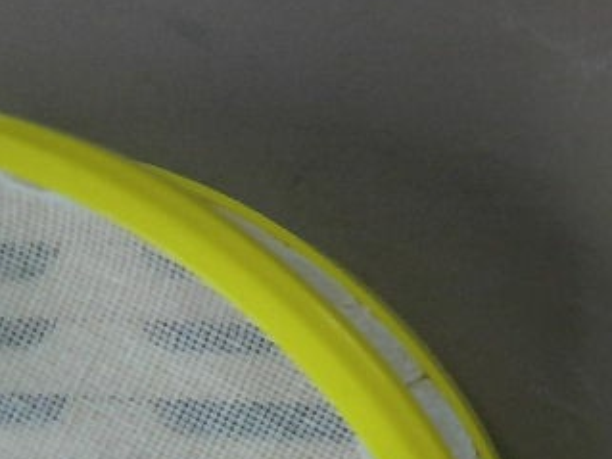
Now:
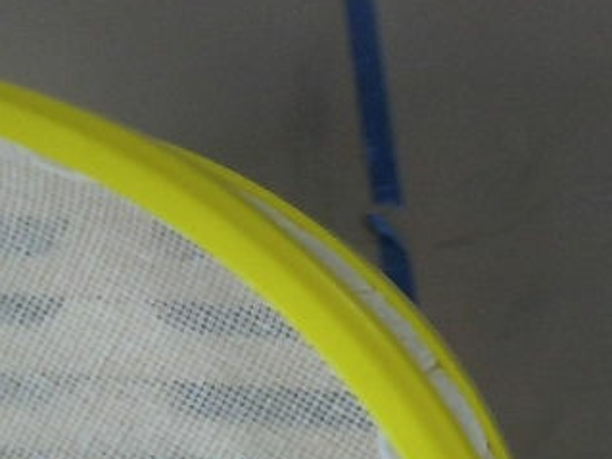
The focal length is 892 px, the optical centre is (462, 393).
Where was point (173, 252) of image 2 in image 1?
moved
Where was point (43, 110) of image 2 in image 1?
moved
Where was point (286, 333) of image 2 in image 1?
moved
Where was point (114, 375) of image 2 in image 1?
moved
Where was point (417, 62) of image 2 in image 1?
out of view
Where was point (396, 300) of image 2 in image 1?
moved
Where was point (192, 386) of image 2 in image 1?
moved
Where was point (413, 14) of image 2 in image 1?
out of view
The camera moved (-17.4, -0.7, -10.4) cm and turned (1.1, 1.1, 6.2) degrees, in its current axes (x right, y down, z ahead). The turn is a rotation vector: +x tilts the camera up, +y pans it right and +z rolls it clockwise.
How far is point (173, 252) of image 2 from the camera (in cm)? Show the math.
Match in image 1: it moved, so can't triangulate
Depth by eye ≈ 14.9 cm
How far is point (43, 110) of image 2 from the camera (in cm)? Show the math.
Match in image 1: it moved, so can't triangulate
Depth by eye ≈ 12.1 cm
